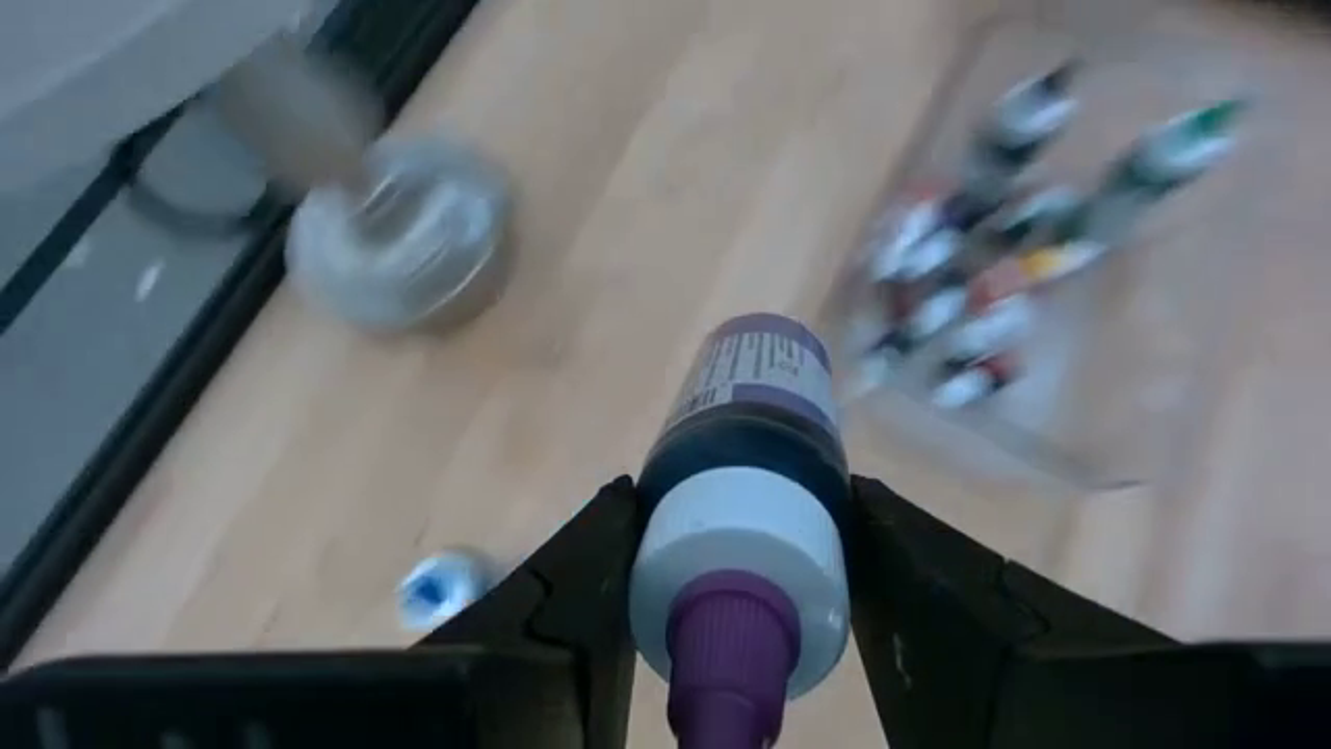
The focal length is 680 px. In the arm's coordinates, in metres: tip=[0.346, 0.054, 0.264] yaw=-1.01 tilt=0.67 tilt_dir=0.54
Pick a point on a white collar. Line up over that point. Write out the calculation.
White collar: pixel (739, 546)
Going straight down, the gripper lands at: (733, 498)
Gap right in the picture ≈ -0.003 m
Gap up in the picture ≈ -0.010 m
Picture right, in the arm's axes = (cos(yaw), sin(yaw)) = (cos(-1.01), sin(-1.01)) = (0.532, -0.847)
Picture up, in the arm's axes = (-sin(yaw), cos(yaw)) = (0.847, 0.532)
Move = gap right * picture right + gap up * picture up = -0.003 * (0.532, -0.847) + (-0.010) * (0.847, 0.532) = (-0.010, -0.003) m
New position = tip + move = (0.346, 0.054) + (-0.010, -0.003) = (0.336, 0.051) m
Distance to move = sqrt((-0.010)^2 + (-0.003)^2) = 0.010 m
Lined up to begin with (within 0.02 m)? 0.010 < 0.02, so yes
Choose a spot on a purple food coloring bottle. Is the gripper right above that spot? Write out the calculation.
Purple food coloring bottle: pixel (753, 406)
Going straight down, the gripper lands at: (733, 498)
Gap right in the picture ≈ 0.002 m
Gap up in the picture ≈ 0.013 m
Picture right, in the arm's axes = (cos(yaw), sin(yaw)) = (cos(-1.01), sin(-1.01)) = (0.532, -0.847)
Picture up, in the arm's axes = (-sin(yaw), cos(yaw)) = (0.847, 0.532)
Move = gap right * picture right + gap up * picture up = 0.002 * (0.532, -0.847) + 0.013 * (0.847, 0.532) = (0.012, 0.005) m
New position = tip + move = (0.346, 0.054) + (0.012, 0.005) = (0.358, 0.059) m
Distance to move = sqrt(0.012^2 + 0.005^2) = 0.013 m
Lined up (within 0.02 m)? 0.013 < 0.02, so yes
